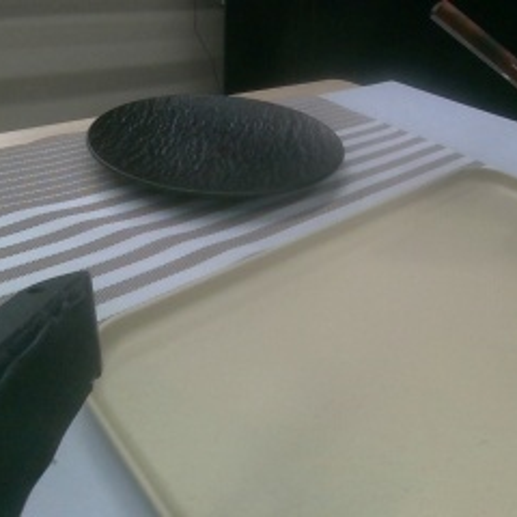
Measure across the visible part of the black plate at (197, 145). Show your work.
Actual size ~ 20.3 cm
Edge pixels: (89, 145), (341, 145)
Apparent size = 341 - 89 = 252 px
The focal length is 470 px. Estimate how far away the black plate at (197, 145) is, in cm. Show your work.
Depth = focal length * actual size / apparent size = 470 * 20.3 / 252 = 37.9 cm
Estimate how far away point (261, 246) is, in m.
0.302
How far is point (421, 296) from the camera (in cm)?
27.2
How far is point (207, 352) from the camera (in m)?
0.222
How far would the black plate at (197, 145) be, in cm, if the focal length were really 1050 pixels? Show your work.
Depth = focal length * actual size / apparent size = 1050 * 20.3 / 252 = 84.6 cm
